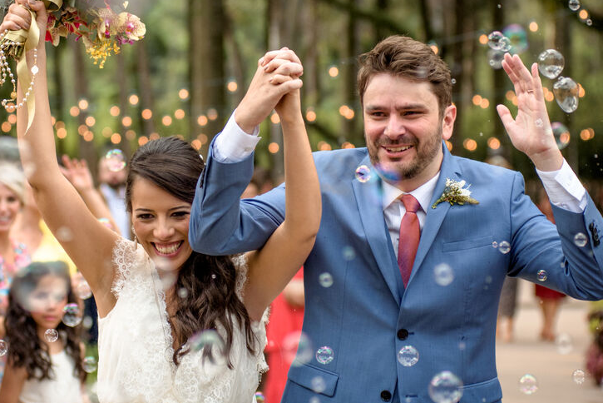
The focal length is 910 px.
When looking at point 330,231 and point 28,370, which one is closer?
point 330,231

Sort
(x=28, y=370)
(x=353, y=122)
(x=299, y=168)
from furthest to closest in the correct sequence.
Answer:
(x=353, y=122) → (x=28, y=370) → (x=299, y=168)

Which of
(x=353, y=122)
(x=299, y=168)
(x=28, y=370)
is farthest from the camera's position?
(x=353, y=122)

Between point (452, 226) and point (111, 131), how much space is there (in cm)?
2274

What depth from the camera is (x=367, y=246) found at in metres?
2.74

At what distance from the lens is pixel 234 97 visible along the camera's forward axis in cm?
2067

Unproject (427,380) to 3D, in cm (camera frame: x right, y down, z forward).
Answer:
(36, 52, 264)

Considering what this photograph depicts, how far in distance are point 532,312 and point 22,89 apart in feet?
46.7

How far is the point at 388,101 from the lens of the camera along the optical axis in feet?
8.94

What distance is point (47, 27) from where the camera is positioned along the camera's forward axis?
2937 mm

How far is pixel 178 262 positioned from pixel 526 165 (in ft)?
44.6

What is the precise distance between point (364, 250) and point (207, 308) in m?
0.55

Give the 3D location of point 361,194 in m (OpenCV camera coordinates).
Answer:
(0.19, -0.02, 2.84)

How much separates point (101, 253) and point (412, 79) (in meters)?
1.16

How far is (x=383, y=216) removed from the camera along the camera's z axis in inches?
110

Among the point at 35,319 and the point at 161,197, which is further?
the point at 35,319

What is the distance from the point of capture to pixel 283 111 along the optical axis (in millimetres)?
2602

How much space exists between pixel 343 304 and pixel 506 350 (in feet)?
29.7

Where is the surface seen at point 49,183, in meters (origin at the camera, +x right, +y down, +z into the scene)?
(-0.78, -0.06, 2.79)

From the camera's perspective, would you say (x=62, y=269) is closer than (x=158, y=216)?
No

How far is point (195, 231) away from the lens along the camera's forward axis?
2561 mm

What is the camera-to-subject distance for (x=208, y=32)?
16703 mm

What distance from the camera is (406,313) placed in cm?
267
